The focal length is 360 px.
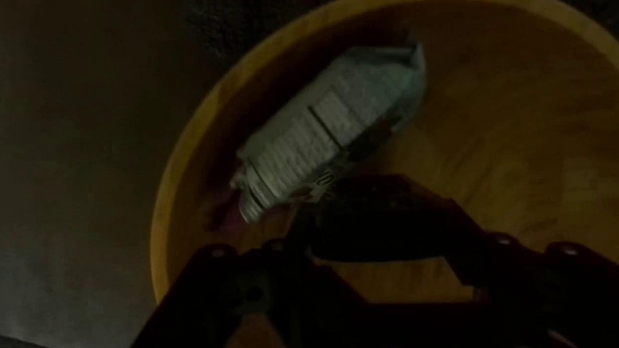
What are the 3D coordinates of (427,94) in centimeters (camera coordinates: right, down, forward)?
(8.1, -5.5, 24.6)

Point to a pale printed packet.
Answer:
(328, 118)

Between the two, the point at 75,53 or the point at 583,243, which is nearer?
the point at 583,243

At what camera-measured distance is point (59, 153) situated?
0.313m

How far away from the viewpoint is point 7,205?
12.90 inches

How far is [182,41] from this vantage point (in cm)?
28.9

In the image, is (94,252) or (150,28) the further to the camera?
(94,252)

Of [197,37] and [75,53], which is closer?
[197,37]

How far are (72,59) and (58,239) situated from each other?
165 millimetres

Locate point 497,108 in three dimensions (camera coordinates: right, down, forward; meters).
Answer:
(0.123, -0.043, 0.235)

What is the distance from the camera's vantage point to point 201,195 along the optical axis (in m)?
0.195

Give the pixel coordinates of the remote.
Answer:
(382, 227)

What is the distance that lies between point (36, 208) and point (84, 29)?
0.548 feet

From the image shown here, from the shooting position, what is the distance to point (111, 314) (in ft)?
1.182

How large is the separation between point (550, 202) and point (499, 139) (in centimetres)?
5.6

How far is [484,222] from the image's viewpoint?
0.964 ft

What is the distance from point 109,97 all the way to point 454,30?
0.879ft

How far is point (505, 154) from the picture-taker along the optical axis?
10.42 inches

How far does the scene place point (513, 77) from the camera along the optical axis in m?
0.202
